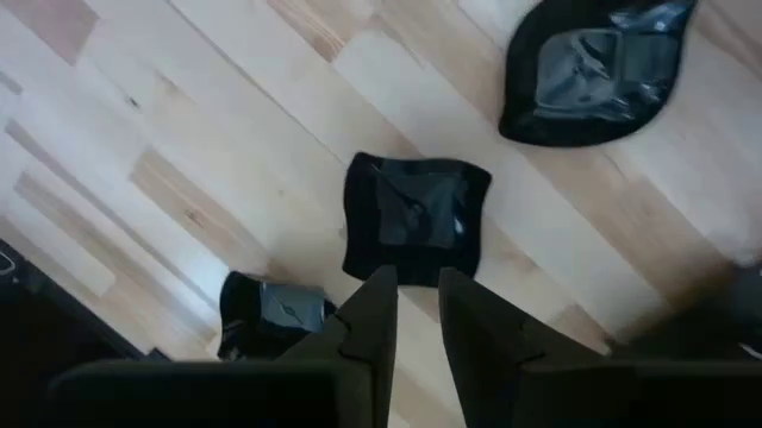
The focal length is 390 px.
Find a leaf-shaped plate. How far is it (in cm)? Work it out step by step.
Pixel: (595, 69)
Endpoints: (505, 73), (678, 73)
Span in the image = 678 - 505 = 173 px
Actual span ≈ 9.2 cm
Depth = focal length * actual span / span in the image = 390 * 9.2 / 173 = 20.7 cm
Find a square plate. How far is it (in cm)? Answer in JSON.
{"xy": [416, 219], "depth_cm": 26.9}
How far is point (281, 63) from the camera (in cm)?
26.1
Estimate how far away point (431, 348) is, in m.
0.301
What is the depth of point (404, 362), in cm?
30.9
